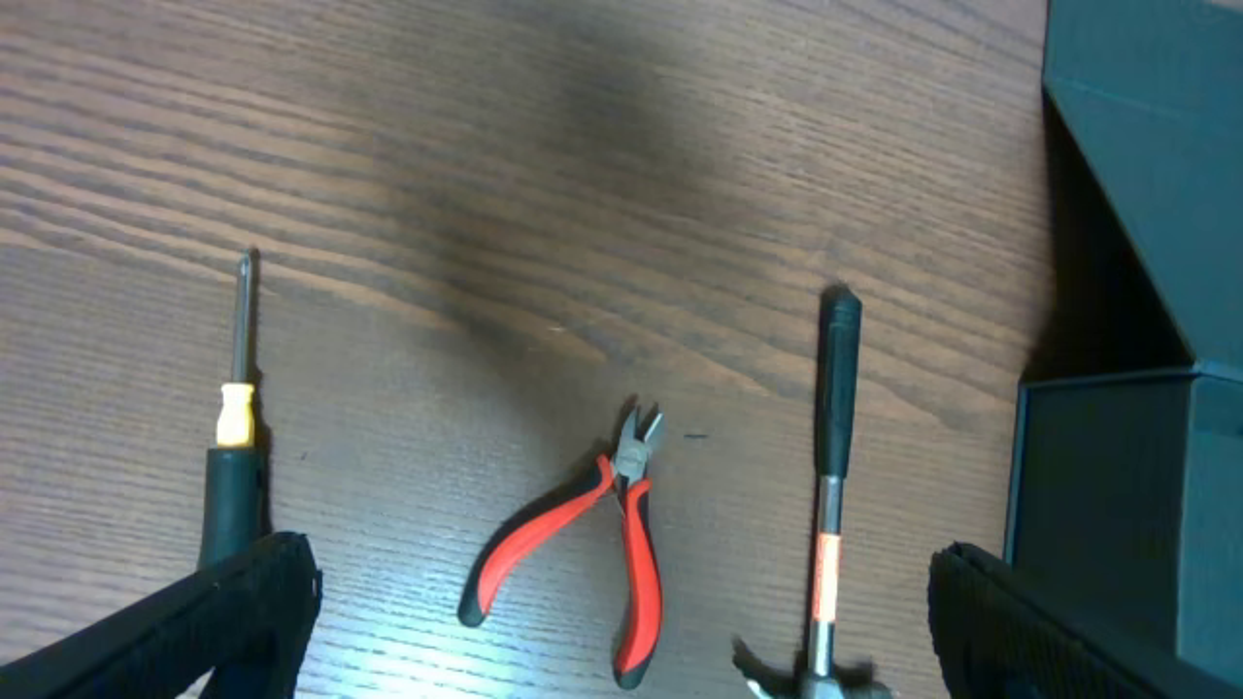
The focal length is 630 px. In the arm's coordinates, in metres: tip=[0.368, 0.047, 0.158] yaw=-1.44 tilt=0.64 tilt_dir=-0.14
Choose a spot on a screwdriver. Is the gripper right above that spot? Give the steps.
Screwdriver: at (235, 459)
Spot straight below the gripper: (544, 494)
Error right in the picture ≈ -0.112 m
Error up in the picture ≈ 0.013 m
Picture right, in the arm's axes = (cos(yaw), sin(yaw)) = (cos(-1.44), sin(-1.44)) = (0.130, -0.991)
Picture up, in the arm's axes = (-sin(yaw), cos(yaw)) = (0.991, 0.130)
Move = error right × picture right + error up × picture up = -0.112 × (0.130, -0.991) + 0.013 × (0.991, 0.130) = (-0.002, 0.113) m
New position = tip + move = (0.368, 0.047) + (-0.002, 0.113) = (0.366, 0.160) m
Length of the move = √((-0.002)² + 0.113²) = 0.113 m
Lined up (within 0.02 m)? 0.113 ≥ 0.02, so no
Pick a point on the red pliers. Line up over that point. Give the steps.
Red pliers: at (618, 474)
Spot straight below the gripper: (544, 494)
Error right in the picture ≈ 0.029 m
Error up in the picture ≈ 0.007 m
Picture right, in the arm's axes = (cos(yaw), sin(yaw)) = (cos(-1.44), sin(-1.44)) = (0.130, -0.991)
Picture up, in the arm's axes = (-sin(yaw), cos(yaw)) = (0.991, 0.130)
Move = error right × picture right + error up × picture up = 0.029 × (0.130, -0.991) + 0.007 × (0.991, 0.130) = (0.011, -0.028) m
New position = tip + move = (0.368, 0.047) + (0.011, -0.028) = (0.379, 0.019) m
Length of the move = √(0.011² + (-0.028)²) = 0.030 m
Lined up before moving (within 0.02 m)? 0.030 ≥ 0.02, so no
